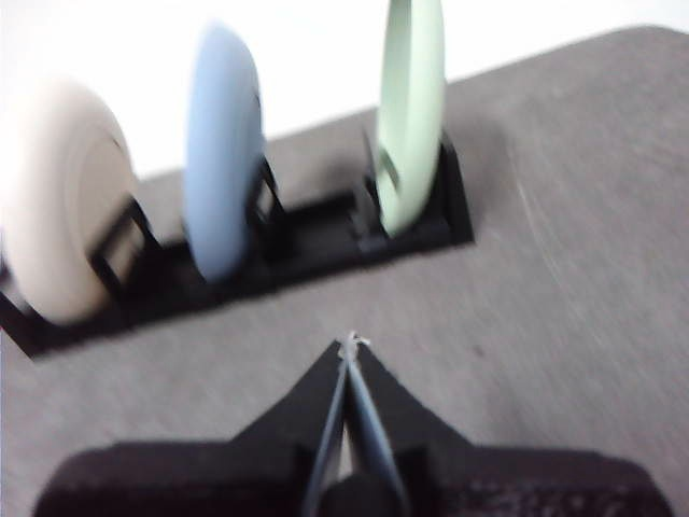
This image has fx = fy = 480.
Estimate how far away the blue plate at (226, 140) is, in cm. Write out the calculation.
Actual size ~ 18.4 cm
Edge pixels: (214, 281), (234, 34)
Size in pixels = sqrt((234 - 214)**2 + (281 - 34)**2) = 248 px
Distance = focal length * actual size / size in pixels = 480 * 18.4 / 248 = 35.6 cm
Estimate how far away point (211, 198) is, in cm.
33.7
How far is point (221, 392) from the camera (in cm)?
32.5
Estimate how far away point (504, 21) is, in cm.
67.4
